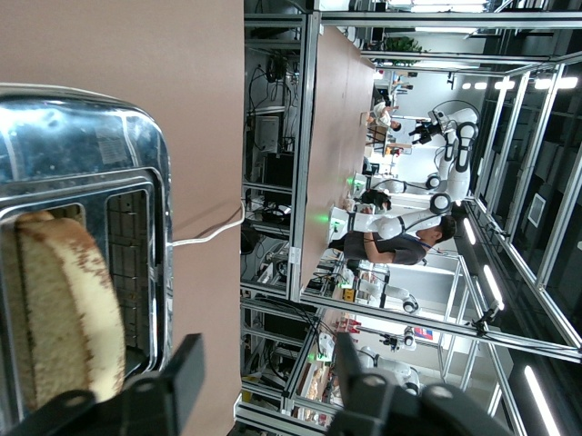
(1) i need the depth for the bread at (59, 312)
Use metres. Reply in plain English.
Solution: From the lens, the bread at (59, 312) is about 0.158 m away.
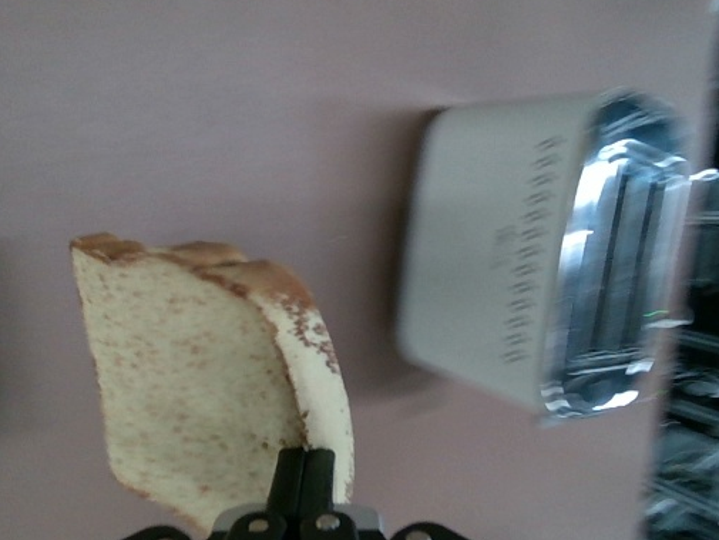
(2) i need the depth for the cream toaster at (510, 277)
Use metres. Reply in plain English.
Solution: From the lens, the cream toaster at (510, 277) is about 0.418 m away.
